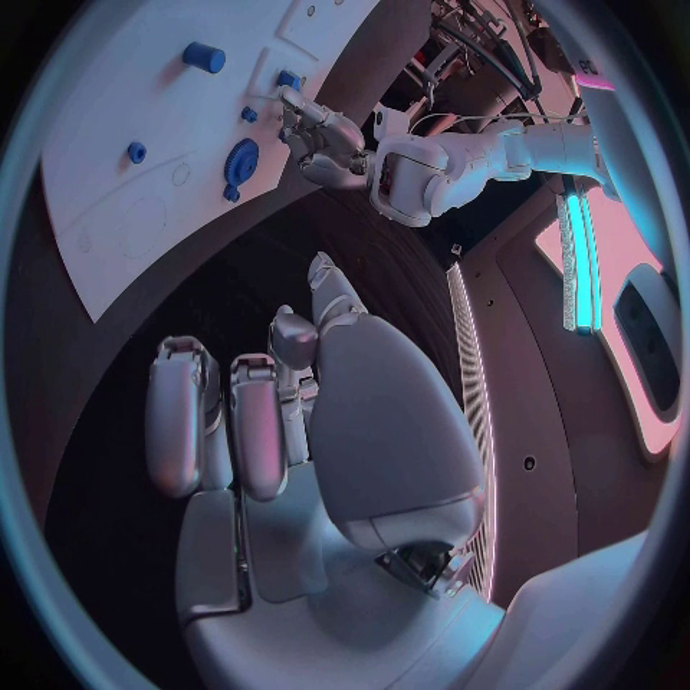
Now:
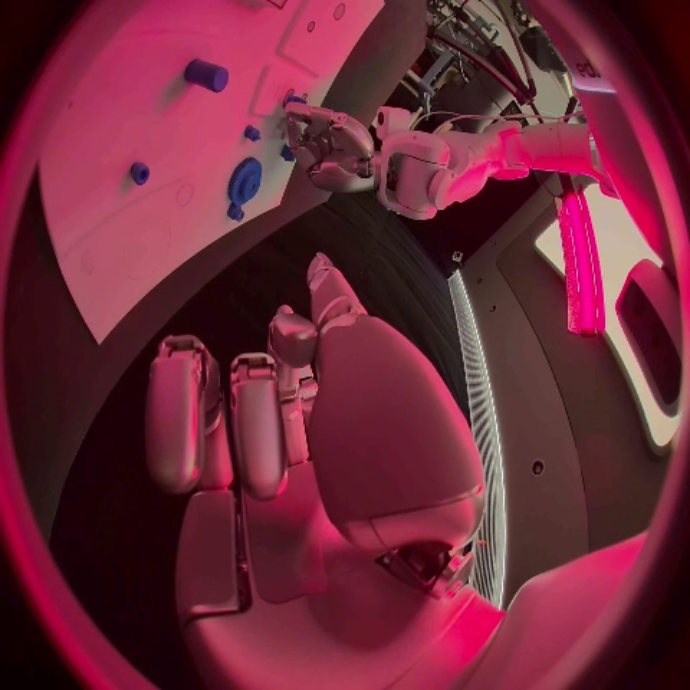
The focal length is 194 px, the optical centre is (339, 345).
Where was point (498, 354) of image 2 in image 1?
[493, 349]
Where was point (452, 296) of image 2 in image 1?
[450, 289]
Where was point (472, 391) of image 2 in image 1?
[466, 384]
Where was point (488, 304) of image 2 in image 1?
[485, 298]
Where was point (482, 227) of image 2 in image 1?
[482, 222]
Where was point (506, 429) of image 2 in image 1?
[500, 424]
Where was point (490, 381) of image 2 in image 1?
[485, 375]
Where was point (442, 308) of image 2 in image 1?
[439, 300]
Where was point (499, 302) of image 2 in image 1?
[497, 297]
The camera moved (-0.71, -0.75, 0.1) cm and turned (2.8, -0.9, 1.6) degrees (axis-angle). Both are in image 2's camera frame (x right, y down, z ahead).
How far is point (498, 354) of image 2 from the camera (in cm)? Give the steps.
Same point in image 1: (493, 349)
Lens distortion: too large to triangulate
Depth by eye ≈ 145.9 cm
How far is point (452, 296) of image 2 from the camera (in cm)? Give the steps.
Same point in image 1: (450, 289)
Lens distortion: too large to triangulate
Depth by eye ≈ 258.0 cm
